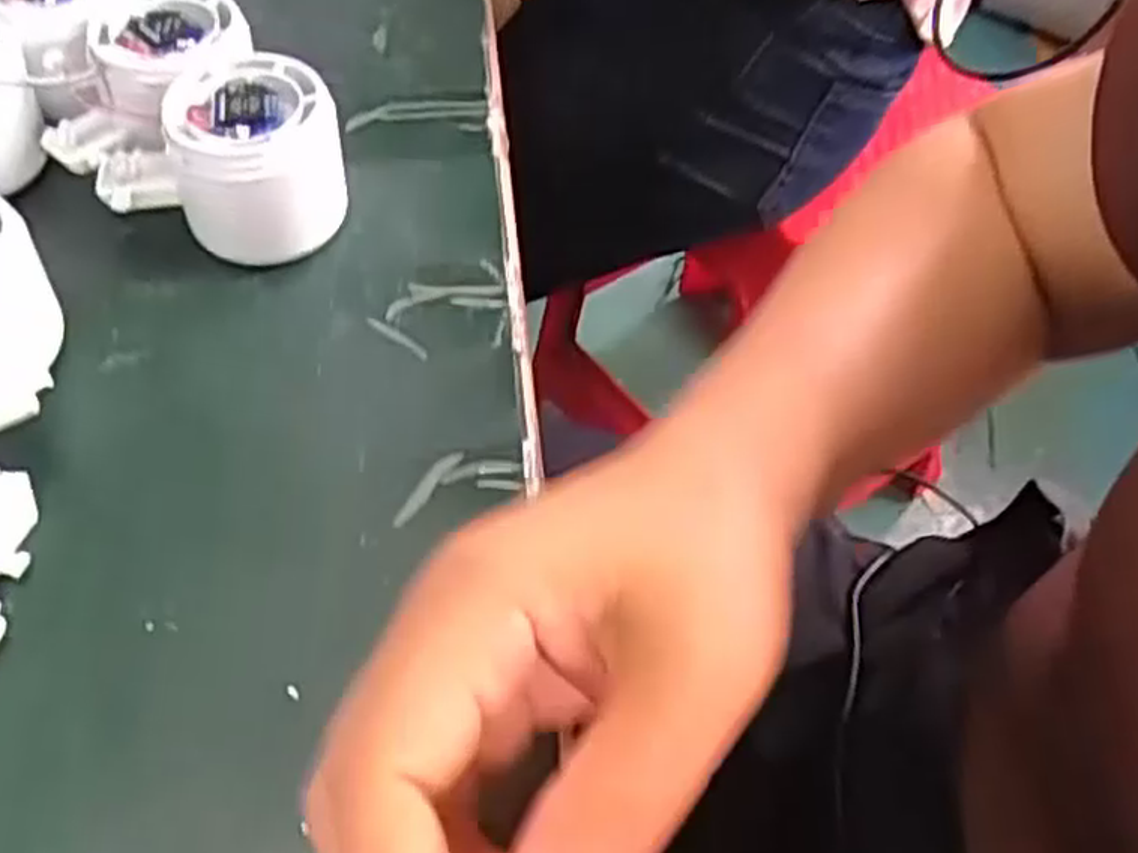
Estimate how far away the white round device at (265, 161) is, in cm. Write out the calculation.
Opposite edges: (255, 52), (255, 268)
Real span ≈ 7.6 cm
Span in the image = 268 - 52 = 216 px
Focal length ≈ 1050 px
Distance from the camera = focal length · real span / span in the image = 1050 · 7.6 / 216 = 36.9 cm
